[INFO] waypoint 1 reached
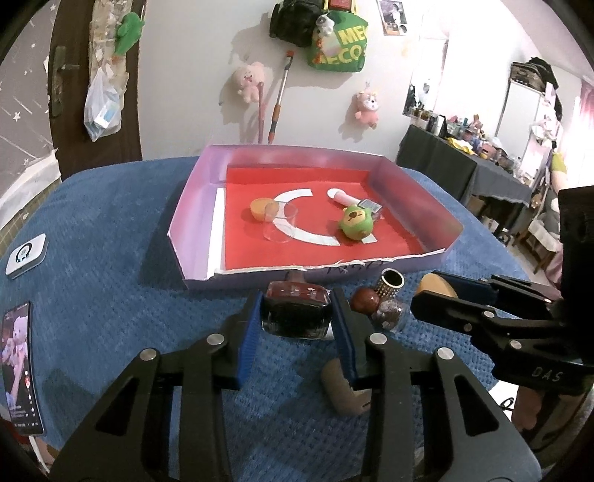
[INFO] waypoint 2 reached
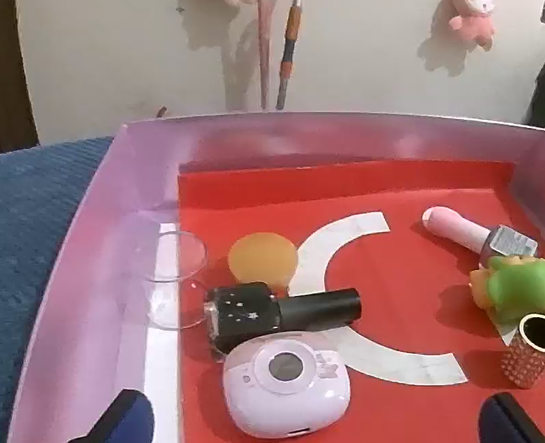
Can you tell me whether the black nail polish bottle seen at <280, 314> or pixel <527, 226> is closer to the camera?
the black nail polish bottle seen at <280, 314>

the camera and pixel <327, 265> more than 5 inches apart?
yes

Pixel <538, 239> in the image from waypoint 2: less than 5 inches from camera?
no

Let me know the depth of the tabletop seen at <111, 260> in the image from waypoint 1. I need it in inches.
7.9 inches

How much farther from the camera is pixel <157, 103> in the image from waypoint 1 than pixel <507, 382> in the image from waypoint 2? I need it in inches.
32.5 inches

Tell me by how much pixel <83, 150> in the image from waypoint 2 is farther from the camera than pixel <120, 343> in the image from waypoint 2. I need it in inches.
7.0 inches

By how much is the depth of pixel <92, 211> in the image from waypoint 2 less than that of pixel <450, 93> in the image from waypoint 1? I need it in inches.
41.8 inches

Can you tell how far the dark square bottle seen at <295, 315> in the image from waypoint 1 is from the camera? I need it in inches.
4.3 inches

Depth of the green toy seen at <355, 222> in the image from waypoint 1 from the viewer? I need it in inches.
10.6 inches

